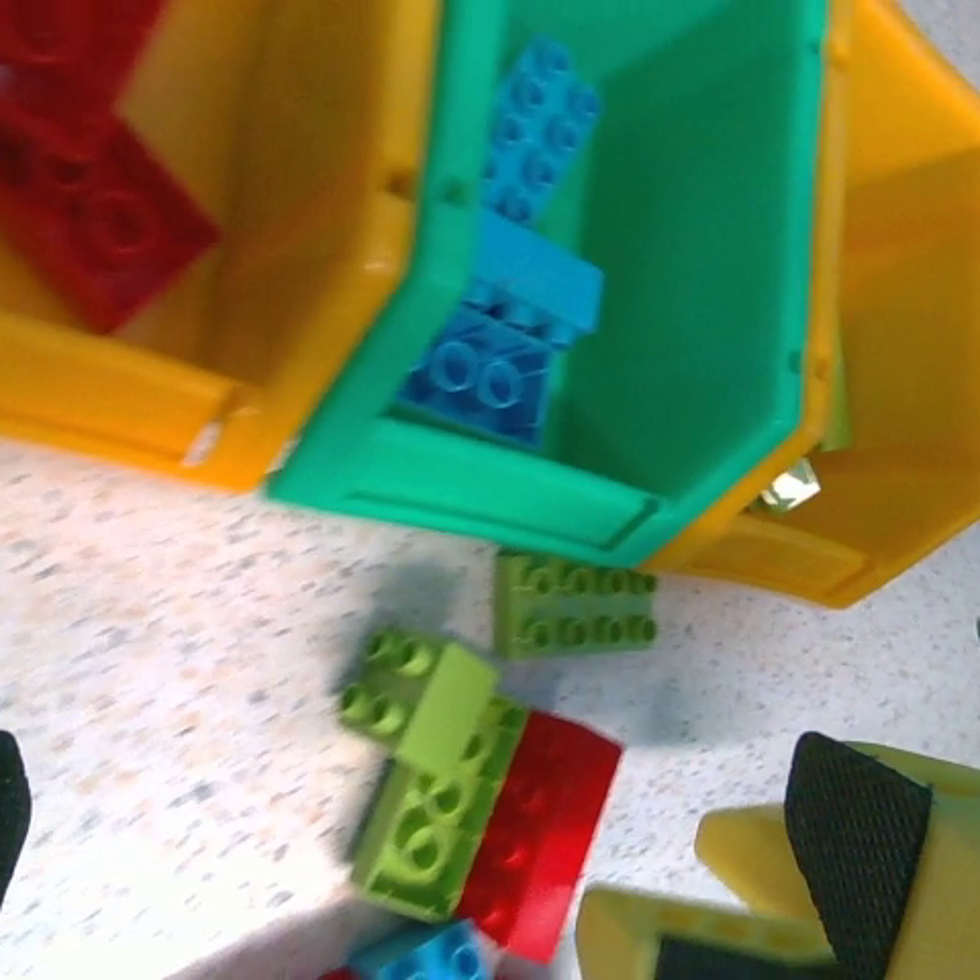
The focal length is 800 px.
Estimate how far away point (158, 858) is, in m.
0.19
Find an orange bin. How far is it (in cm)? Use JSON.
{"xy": [917, 307], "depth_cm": 29.6}
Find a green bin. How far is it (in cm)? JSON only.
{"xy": [703, 307], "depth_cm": 22.9}
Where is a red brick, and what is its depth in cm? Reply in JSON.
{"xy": [556, 834], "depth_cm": 21.9}
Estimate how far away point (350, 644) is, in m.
0.22
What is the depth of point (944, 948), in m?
0.07
